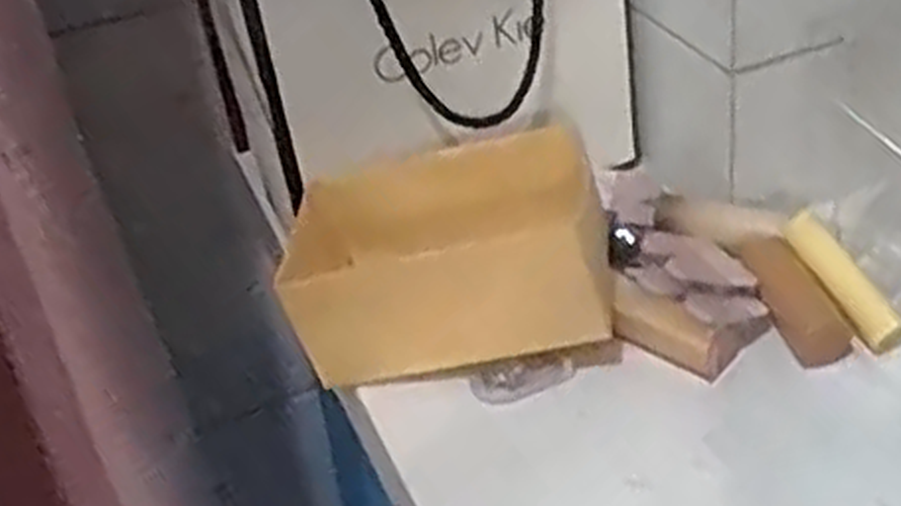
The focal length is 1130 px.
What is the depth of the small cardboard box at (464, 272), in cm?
51.2
